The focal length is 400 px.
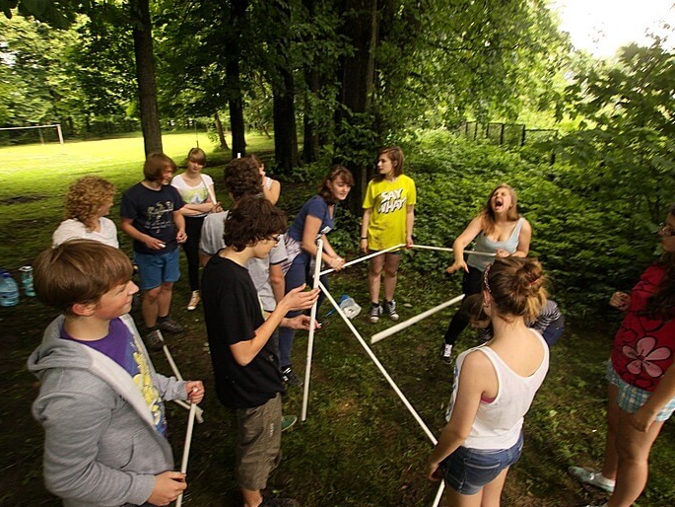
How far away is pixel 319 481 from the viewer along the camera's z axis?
298cm

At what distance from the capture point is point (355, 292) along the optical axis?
5968mm

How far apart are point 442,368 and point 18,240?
8706mm

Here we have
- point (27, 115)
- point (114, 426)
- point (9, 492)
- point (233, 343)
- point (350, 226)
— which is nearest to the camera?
point (114, 426)

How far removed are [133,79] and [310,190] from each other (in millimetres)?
6909

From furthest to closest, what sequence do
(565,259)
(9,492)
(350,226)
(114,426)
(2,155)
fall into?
(2,155), (350,226), (565,259), (9,492), (114,426)

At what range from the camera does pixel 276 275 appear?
3.38 metres

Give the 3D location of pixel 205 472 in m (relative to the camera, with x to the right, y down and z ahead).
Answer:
(-1.00, 1.67, 3.08)

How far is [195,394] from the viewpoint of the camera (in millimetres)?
2179

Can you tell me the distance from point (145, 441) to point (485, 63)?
746 centimetres

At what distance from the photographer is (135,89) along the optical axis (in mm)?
13009

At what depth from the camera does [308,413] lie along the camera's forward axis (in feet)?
12.0

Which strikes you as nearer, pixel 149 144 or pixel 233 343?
pixel 233 343

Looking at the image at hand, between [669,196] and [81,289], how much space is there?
4606 millimetres

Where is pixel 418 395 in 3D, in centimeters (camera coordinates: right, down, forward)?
(79, 137, 386)

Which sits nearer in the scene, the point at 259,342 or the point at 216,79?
the point at 259,342

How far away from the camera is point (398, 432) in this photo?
134 inches

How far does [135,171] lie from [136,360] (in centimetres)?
1763

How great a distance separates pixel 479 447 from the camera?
186 cm

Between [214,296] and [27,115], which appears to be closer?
[214,296]

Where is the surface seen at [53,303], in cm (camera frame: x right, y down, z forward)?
(-106, 19, 154)

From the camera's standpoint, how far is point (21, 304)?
18.7ft

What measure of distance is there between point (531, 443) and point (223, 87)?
10.2 metres
